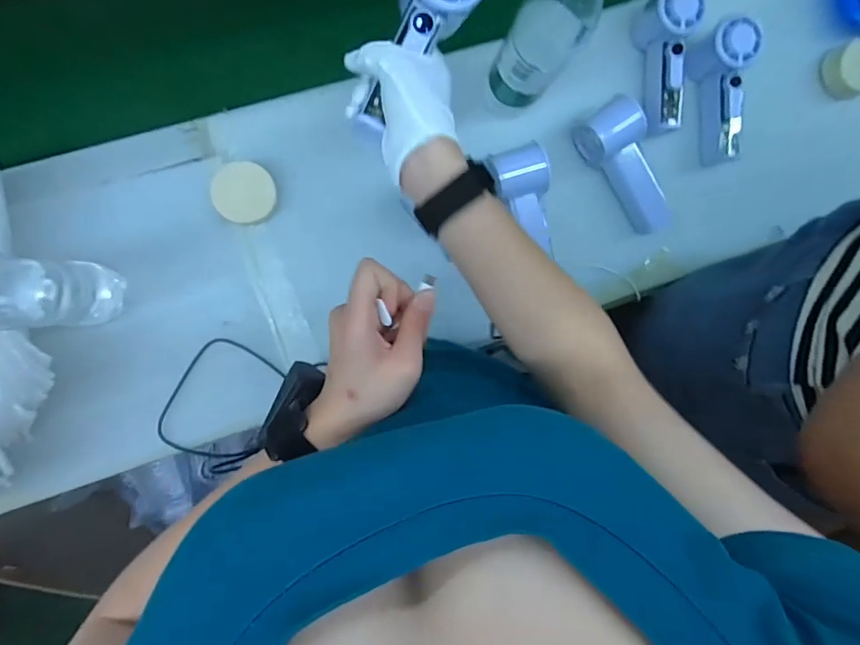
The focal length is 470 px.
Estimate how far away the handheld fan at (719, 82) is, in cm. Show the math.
Endpoints: (735, 17), (704, 167)
Real size ≈ 17.8 cm
Size in pixels = √((735 - 704)² + (167 - 17)²) = 153 px
Distance = focal length · real size / size in pixels = 470 · 17.8 / 153 = 54.7 cm
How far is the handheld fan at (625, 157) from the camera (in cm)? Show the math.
Endpoints: (587, 116), (663, 227)
Real size ≈ 15.2 cm
Size in pixels = √((663 - 587)² + (227 - 116)²) = 135 px
Distance = focal length · real size / size in pixels = 470 · 15.2 / 135 = 52.9 cm
